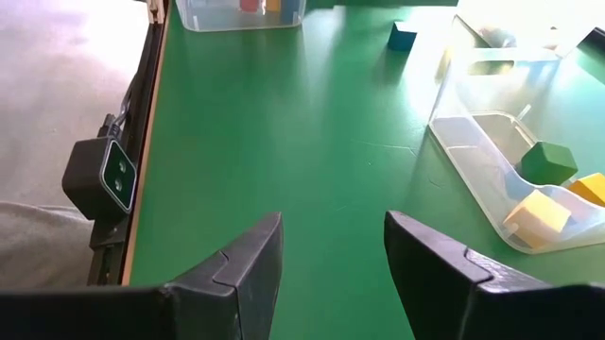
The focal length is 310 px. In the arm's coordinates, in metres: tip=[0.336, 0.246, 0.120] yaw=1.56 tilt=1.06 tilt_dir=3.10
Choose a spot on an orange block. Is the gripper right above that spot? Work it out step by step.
Orange block: pixel (587, 187)
Going straight down, the gripper lands at: (314, 319)
Error right in the picture ≈ 0.236 m
Error up in the picture ≈ 0.104 m
Picture right, in the arm's axes = (cos(yaw), sin(yaw)) = (cos(1.56), sin(1.56)) = (0.011, 1.000)
Picture up, in the arm's axes = (-sin(yaw), cos(yaw)) = (-1.000, 0.011)
Move = error right × picture right + error up × picture up = 0.236 × (0.011, 1.000) + 0.104 × (-1.000, 0.011) = (-0.101, 0.237) m
New position = tip + move = (0.336, 0.246) + (-0.101, 0.237) = (0.235, 0.483) m
Distance to move = √((-0.101)² + 0.237²) = 0.258 m
Lined up (within 0.02 m)? 0.258 ≥ 0.02, so no
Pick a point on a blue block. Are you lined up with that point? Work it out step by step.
Blue block: pixel (402, 38)
Going straight down, the gripper lands at: (314, 319)
Error right in the picture ≈ 0.130 m
Error up in the picture ≈ 0.377 m
Picture right, in the arm's axes = (cos(yaw), sin(yaw)) = (cos(1.56), sin(1.56)) = (0.011, 1.000)
Picture up, in the arm's axes = (-sin(yaw), cos(yaw)) = (-1.000, 0.011)
Move = error right × picture right + error up × picture up = 0.130 × (0.011, 1.000) + 0.377 × (-1.000, 0.011) = (-0.376, 0.134) m
New position = tip + move = (0.336, 0.246) + (-0.376, 0.134) = (-0.040, 0.380) m
Distance to move = √((-0.376)² + 0.134²) = 0.399 m
Lined up (within 0.02 m)? 0.399 ≥ 0.02, so no
